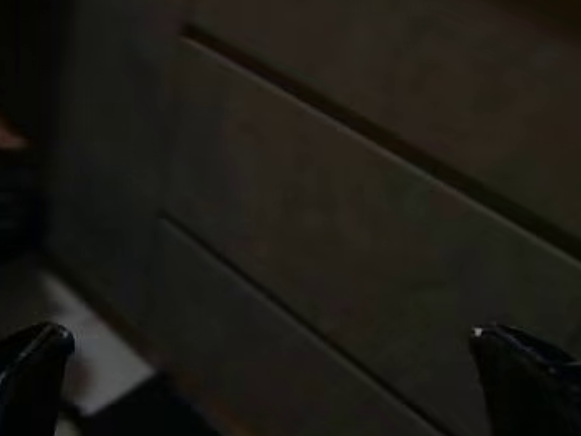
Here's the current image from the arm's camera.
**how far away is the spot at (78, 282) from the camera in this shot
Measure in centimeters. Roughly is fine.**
Approximately 104 centimeters.

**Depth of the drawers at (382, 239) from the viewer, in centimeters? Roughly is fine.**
It's 65 centimeters away.

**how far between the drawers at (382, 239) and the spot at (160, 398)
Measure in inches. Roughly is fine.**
Around 19 inches, point to point.

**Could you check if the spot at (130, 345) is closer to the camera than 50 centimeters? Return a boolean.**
false

